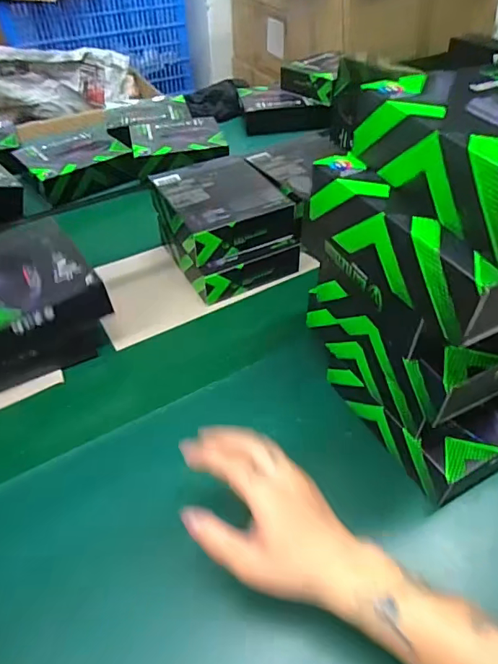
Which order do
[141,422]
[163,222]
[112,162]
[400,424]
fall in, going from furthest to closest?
[112,162]
[163,222]
[141,422]
[400,424]

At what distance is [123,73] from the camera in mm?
1543

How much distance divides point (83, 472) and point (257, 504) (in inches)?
8.91

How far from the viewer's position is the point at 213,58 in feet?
5.730

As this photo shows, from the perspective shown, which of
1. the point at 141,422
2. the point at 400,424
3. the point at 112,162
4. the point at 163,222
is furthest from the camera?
the point at 112,162

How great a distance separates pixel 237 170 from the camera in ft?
2.341

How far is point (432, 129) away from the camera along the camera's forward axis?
0.294 meters

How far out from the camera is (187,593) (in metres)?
0.494

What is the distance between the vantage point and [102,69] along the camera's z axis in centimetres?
152.1

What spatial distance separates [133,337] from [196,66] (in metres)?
1.524

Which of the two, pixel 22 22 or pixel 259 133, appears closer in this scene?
pixel 259 133

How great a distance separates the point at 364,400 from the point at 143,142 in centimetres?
67.4

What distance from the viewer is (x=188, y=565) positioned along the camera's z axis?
1.652 feet

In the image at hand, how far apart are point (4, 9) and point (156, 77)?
1.716ft

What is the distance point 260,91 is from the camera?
1.079 meters

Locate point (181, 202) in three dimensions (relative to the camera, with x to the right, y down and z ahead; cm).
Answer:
(-9.6, -18.5, 65.0)

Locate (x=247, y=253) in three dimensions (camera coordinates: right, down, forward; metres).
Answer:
(-0.002, -0.113, 0.656)

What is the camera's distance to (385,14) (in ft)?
3.791

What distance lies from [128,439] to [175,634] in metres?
0.207

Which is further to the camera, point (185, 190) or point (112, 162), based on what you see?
point (112, 162)

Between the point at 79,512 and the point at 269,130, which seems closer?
the point at 79,512

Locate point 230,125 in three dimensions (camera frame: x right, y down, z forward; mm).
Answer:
(-41, -463, 1024)

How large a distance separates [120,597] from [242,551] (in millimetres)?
211
